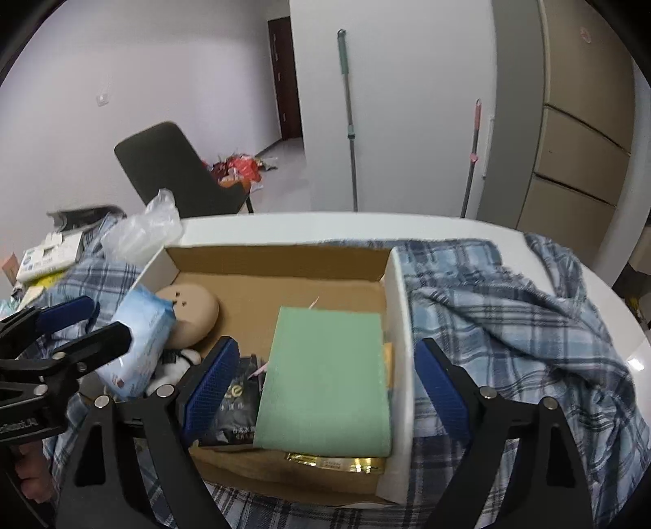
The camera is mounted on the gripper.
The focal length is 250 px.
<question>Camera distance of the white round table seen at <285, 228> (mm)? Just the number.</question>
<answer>324</answer>
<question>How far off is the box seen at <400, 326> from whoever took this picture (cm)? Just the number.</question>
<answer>15.4</answer>
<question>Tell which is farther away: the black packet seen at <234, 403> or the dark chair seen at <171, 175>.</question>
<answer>dark chair</answer>
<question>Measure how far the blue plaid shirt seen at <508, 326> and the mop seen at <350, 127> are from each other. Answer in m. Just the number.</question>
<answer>1.126</answer>
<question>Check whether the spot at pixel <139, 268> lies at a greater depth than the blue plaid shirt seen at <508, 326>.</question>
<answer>Yes.</answer>
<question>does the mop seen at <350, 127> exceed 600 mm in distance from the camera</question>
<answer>Yes.</answer>
